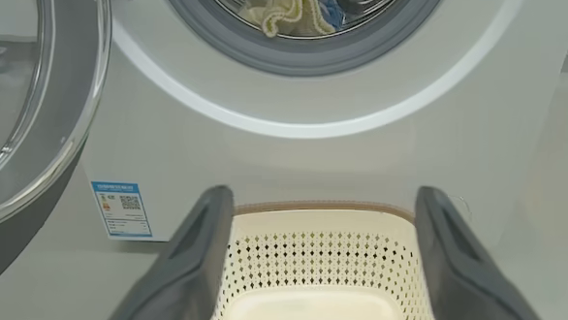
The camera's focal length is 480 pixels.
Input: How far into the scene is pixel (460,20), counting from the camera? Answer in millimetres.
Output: 497 mm.
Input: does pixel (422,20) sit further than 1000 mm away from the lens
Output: No.
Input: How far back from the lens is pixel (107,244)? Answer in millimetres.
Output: 784 mm.
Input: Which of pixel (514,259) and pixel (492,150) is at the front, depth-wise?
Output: Pixel (492,150).
